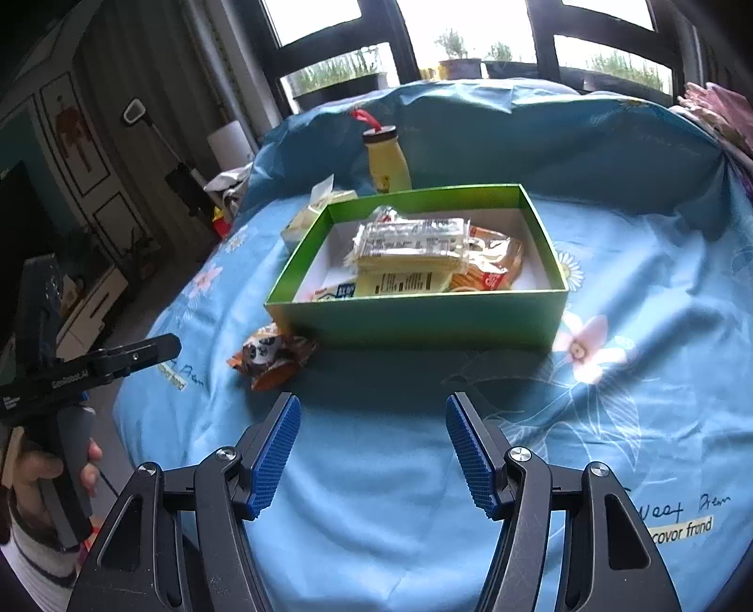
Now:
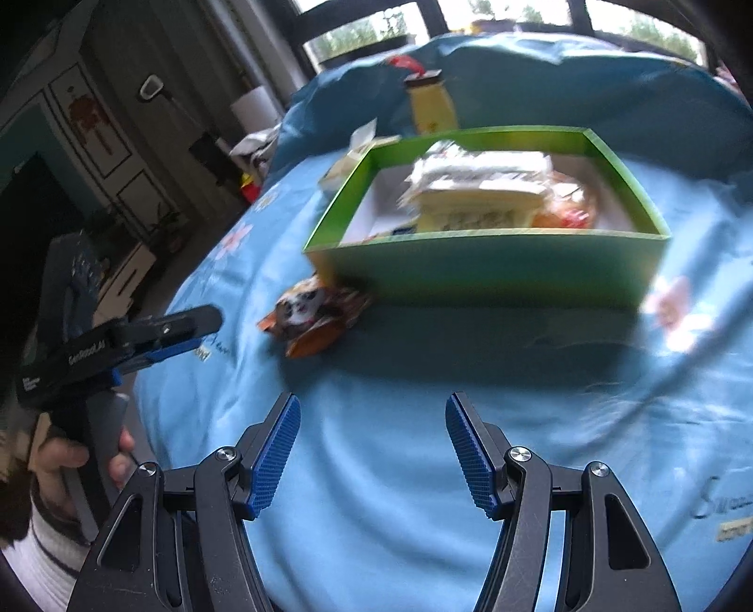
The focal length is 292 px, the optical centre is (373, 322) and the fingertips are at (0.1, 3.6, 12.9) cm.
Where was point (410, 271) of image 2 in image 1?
[348, 324]
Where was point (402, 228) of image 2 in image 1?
[346, 283]
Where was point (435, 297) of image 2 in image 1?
[370, 343]
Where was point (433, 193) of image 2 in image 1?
[370, 257]
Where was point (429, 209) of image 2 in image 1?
[367, 270]
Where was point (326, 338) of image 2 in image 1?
[284, 375]
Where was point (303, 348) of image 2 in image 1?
[265, 383]
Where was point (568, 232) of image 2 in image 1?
[477, 292]
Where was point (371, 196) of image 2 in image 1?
[325, 249]
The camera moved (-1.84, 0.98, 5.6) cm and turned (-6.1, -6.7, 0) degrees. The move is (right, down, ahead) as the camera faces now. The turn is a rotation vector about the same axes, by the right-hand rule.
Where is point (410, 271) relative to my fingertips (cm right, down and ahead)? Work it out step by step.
In image 1: (348, 324)
Lens distortion: small
Without the rotation = (348, 324) rotated by (6.1, 6.7, 0) degrees = (382, 293)
Shift in x = 382 - 410 = -28 px
Pixels from centre = 382 - 373 = 9 px
Depth = (focal length * move right - pixels from centre * move ahead) / shift = (292 * (-1.84) - 9 * 5.6) / (-28) = (-537.28 - 50.4) / (-28) = -587.68 / (-28) = 21.0 cm
Right of the camera = (x - centre x) * depth / focal length = (410 - 373) * 21.0 / 292 = 2.7 cm
Down from the camera = (y - centre y) * depth / focal length = (271 - 322) * 21.0 / 292 = -3.7 cm
From the fingertips = (right, down, depth) - fingertips = (2.7, -3.7, 21.0) - (0.1, 3.6, 12.9) = (2.6, -7.3, 8.1) cm
Would closing now pinch that exact spot? no
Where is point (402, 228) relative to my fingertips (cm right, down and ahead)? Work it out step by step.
In image 1: (346, 283)
Lens distortion: too large to triangulate
Depth by eye: about 25.0 cm
Right of the camera: about 2.6 cm
Down from the camera: about -8.4 cm
From the fingertips = (right, down, depth) - fingertips = (2.6, -8.4, 25.0) - (0.1, 3.6, 12.9) = (2.5, -12.0, 12.1) cm
Would closing now pinch that exact spot? no
